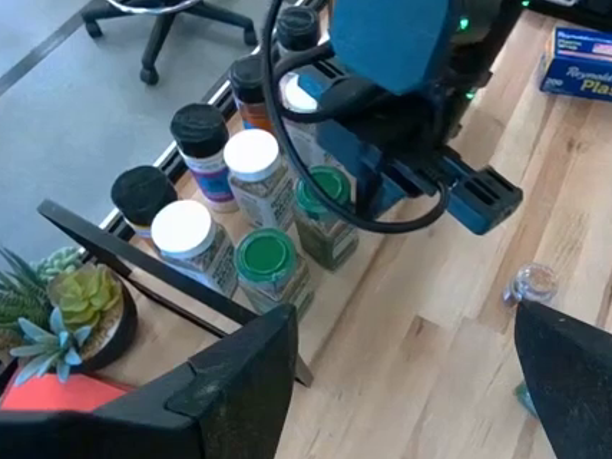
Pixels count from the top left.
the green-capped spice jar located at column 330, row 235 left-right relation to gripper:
left
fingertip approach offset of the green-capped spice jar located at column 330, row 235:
27 cm
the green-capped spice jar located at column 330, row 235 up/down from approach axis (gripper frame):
7 cm down
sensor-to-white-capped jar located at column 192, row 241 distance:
34 cm
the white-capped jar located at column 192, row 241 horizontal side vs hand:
left
